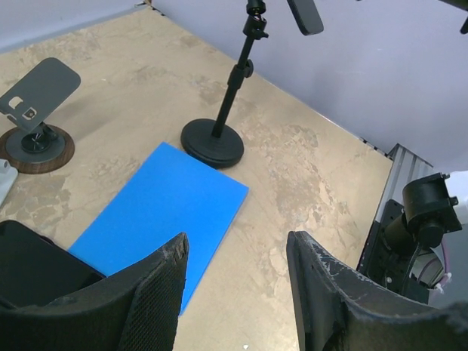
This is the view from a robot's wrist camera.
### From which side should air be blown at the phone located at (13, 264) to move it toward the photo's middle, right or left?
Left.

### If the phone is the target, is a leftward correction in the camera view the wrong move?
No.

